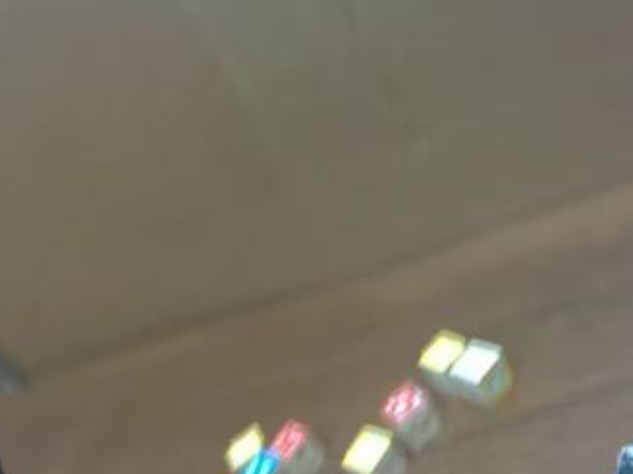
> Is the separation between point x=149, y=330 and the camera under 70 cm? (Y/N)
N
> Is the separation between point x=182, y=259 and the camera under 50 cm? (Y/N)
N
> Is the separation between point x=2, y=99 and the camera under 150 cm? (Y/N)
Y
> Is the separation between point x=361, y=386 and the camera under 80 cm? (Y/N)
Y
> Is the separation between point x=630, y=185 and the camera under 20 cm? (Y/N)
N
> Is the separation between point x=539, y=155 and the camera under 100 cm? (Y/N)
Y
